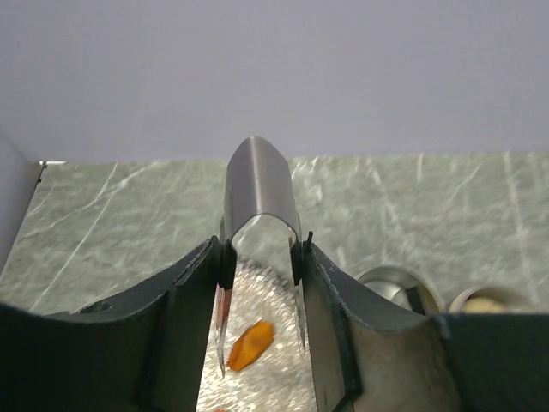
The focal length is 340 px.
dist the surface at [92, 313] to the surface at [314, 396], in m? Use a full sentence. From the surface at [92, 313] to the surface at [314, 396] it is 0.362 m.
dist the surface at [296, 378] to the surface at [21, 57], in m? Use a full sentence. From the surface at [296, 378] to the surface at [21, 57] it is 0.507 m.
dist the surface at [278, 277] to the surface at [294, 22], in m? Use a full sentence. From the surface at [278, 277] to the surface at [294, 22] it is 0.306 m.
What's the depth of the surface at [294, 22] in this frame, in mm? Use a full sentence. Looking through the camera, the surface at [294, 22] is about 384 mm away.
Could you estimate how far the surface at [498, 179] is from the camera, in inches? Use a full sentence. The surface at [498, 179] is at a depth of 21.2 in.
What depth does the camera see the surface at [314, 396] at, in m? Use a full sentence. The estimated depth of the surface at [314, 396] from the camera is 0.367 m.
